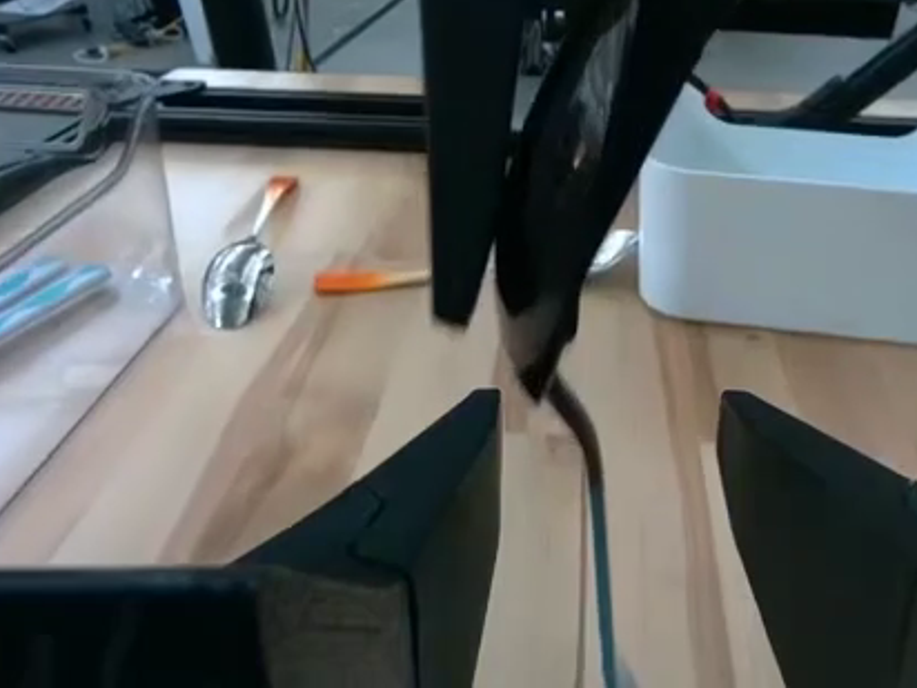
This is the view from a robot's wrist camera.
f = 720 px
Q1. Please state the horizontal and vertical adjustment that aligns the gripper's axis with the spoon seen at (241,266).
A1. 16.8 cm left, 5.7 cm down

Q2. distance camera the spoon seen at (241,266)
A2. about 36.8 cm

